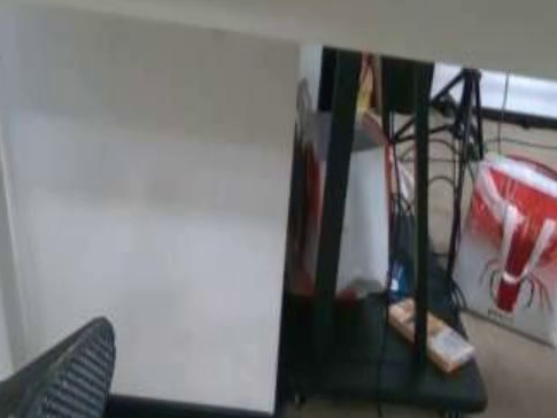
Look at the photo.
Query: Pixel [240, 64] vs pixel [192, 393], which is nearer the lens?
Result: pixel [240, 64]
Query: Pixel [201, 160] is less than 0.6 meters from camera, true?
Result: no
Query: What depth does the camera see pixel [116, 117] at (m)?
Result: 0.849 meters
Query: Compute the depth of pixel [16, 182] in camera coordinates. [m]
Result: 0.883 meters
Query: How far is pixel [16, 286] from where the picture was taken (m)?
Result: 0.873 meters
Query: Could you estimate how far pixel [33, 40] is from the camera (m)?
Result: 0.818 meters
